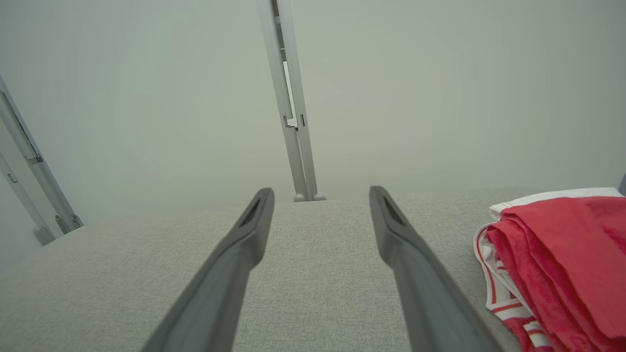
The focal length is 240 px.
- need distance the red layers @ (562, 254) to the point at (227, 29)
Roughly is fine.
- 79 cm.
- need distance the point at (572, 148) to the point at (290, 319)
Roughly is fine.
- 88 cm.
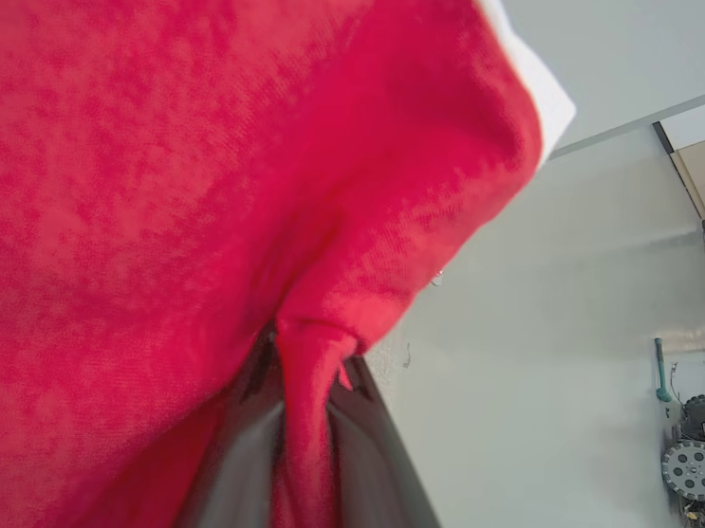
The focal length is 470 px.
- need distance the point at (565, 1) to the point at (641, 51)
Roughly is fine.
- 13 cm.
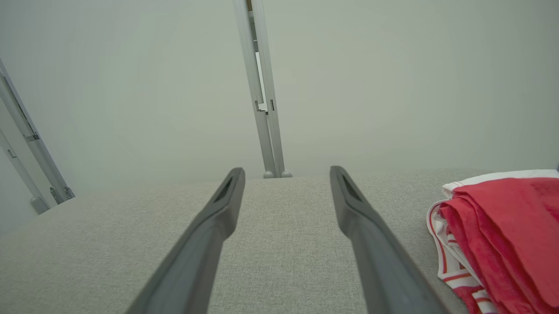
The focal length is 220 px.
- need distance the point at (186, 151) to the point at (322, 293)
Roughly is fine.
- 74 cm.
